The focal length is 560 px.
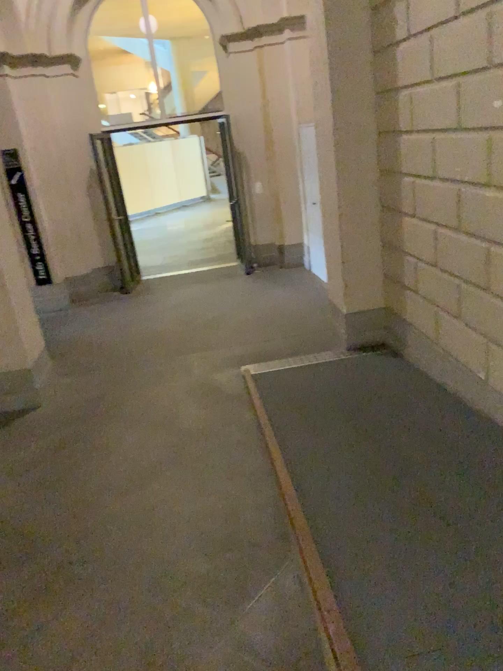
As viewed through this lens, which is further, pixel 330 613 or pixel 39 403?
pixel 39 403

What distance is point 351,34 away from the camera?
162 inches

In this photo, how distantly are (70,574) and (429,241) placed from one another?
110 inches

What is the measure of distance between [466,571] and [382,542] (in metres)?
0.34

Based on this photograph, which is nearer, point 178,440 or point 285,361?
point 178,440

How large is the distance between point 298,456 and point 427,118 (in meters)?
2.11

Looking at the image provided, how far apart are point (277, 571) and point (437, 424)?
1.32 meters

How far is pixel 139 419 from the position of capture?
4191 millimetres

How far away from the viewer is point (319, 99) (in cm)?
447

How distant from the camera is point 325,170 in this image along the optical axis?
4.61 metres

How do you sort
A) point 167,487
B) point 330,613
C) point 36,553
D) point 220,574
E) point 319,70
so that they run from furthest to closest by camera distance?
point 319,70
point 167,487
point 36,553
point 220,574
point 330,613

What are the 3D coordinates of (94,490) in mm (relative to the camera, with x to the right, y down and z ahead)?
(-937, 973, 3383)

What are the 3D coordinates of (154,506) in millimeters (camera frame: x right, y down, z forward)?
(-538, 998, 3164)

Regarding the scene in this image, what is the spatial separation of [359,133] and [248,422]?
2354 millimetres

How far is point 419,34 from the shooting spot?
326 cm

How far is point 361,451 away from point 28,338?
9.69 feet

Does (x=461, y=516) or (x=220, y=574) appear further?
(x=220, y=574)

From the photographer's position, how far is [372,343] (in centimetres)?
491

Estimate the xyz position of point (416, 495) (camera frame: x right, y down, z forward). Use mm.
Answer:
(770, 774, 2607)

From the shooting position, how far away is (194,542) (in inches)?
112

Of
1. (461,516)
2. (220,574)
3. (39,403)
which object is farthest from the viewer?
(39,403)

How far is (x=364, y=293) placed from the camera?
15.9 ft

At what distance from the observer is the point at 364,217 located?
4.57 meters
